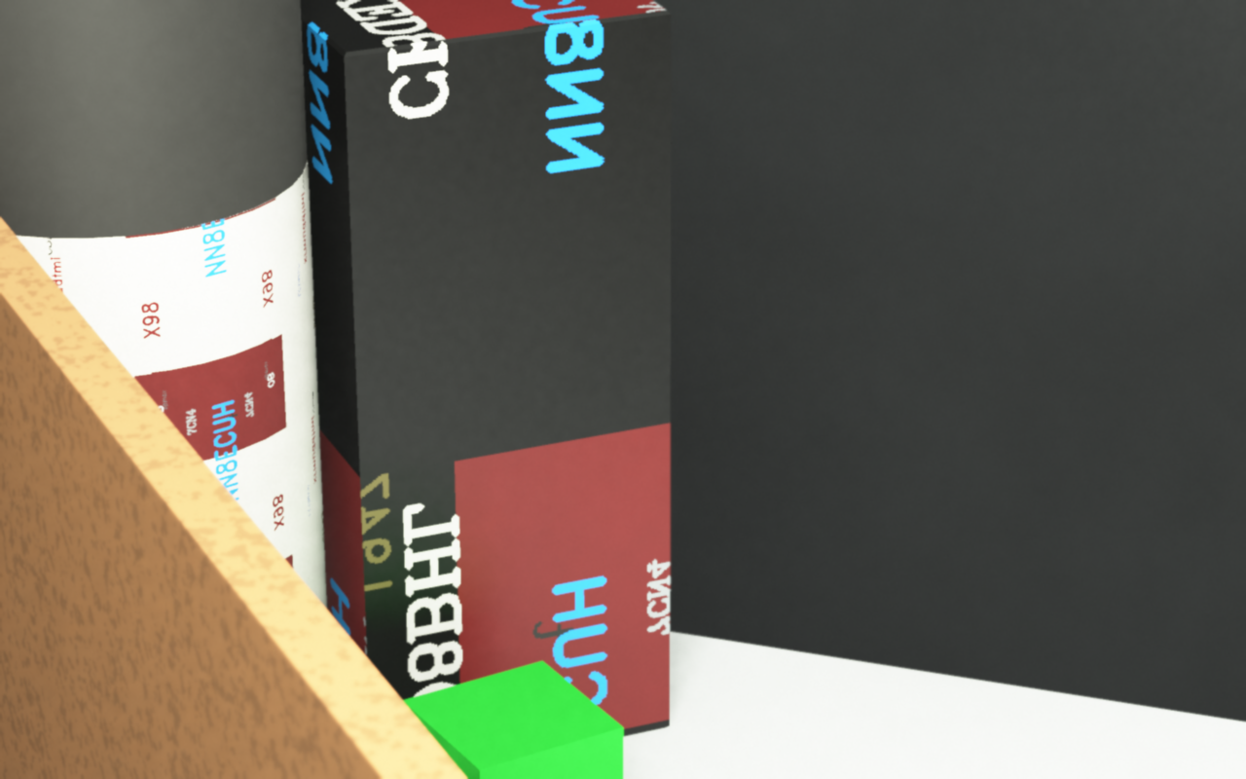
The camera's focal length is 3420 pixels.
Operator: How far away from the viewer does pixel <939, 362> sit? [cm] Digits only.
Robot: 112.6
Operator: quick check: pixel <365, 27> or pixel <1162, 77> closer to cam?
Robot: pixel <365, 27>
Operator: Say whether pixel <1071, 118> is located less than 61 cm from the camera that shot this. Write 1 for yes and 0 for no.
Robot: 0
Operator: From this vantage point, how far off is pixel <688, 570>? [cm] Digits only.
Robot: 118.9
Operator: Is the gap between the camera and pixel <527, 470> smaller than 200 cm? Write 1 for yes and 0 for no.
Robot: 1
